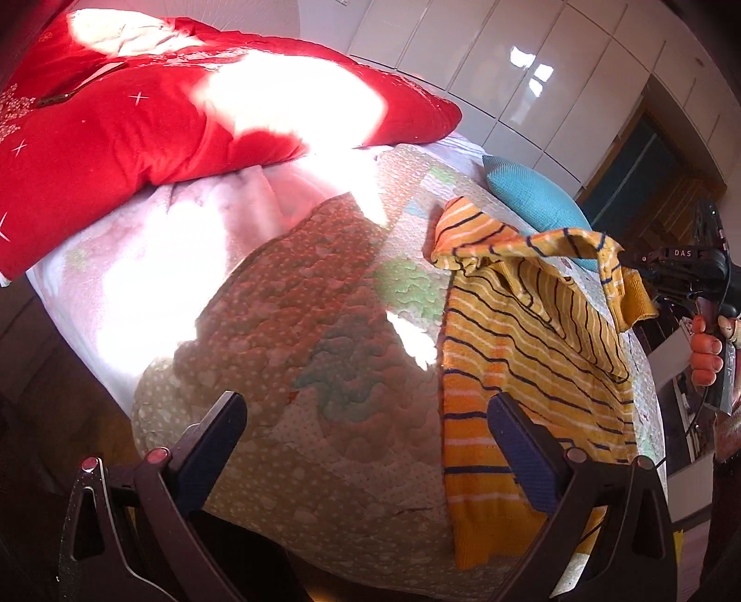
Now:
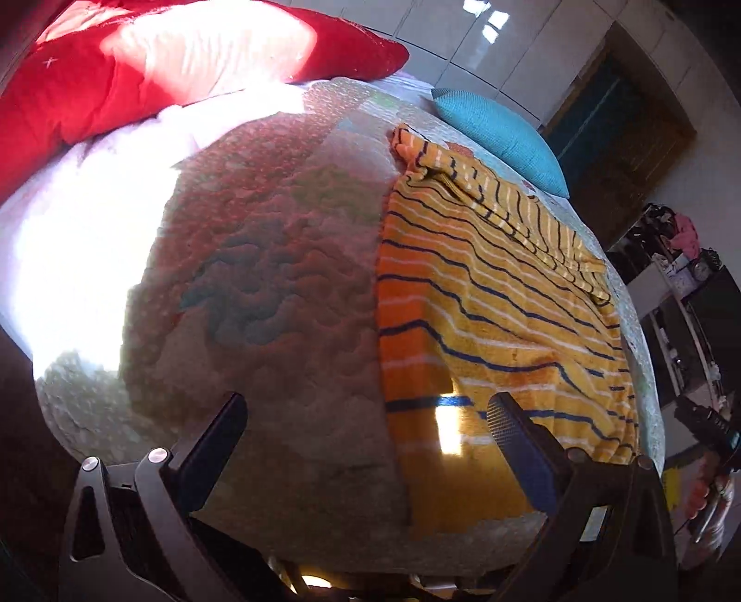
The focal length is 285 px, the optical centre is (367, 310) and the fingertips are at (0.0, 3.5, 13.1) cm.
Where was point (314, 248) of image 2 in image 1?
[393, 342]
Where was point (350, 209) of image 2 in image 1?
[419, 304]
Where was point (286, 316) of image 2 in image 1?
[375, 400]
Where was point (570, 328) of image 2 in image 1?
[585, 408]
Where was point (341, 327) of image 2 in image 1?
[413, 408]
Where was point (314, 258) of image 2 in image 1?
[393, 351]
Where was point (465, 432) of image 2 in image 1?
[500, 491]
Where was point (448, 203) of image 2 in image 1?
[497, 295]
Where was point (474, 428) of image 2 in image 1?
[507, 488]
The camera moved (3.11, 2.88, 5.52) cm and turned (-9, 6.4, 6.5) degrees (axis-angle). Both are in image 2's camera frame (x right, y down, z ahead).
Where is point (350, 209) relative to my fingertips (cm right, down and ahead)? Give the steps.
Same point in image 1: (419, 304)
Lens distortion: too large to triangulate
Estimated depth ≈ 22.3 cm
Right of the camera ≈ -1.4 cm
Down from the camera ≈ -8.3 cm
Offset = (right, down, depth) - fingertips = (-1.4, -8.3, 22.3) - (0.0, 3.5, 13.1) = (-1.4, -11.8, 9.2) cm
Is that point where the fingertips would close? no
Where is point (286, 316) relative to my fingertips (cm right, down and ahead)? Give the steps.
Same point in image 1: (375, 400)
Lens distortion: small
With the camera's turn undone = (375, 400) rotated by (9, -6.4, -6.5) degrees = (351, 353)
Disparity in x = 351 - 286 = 65 px
Pixels from centre = 351 - 367 = -16 px
Depth = (focal length × move right - pixels from centre × move ahead) / disparity = (285 × 3.11 - (-16) × 5.52) / 65 = (886.35 - (-88.32)) / 65 = 974.67 / 65 = 15.0 cm
Right of the camera = (x - centre x) × depth / focal length = (286 - 367) × 15.0 / 285 = -4.3 cm
Down from the camera = (y - centre y) × depth / focal length = (316 - 310) × 15.0 / 285 = 0.3 cm
Offset = (right, down, depth) - fingertips = (-4.3, 0.3, 15.0) - (0.0, 3.5, 13.1) = (-4.3, -3.2, 1.9) cm
Is that point where the fingertips would close? no
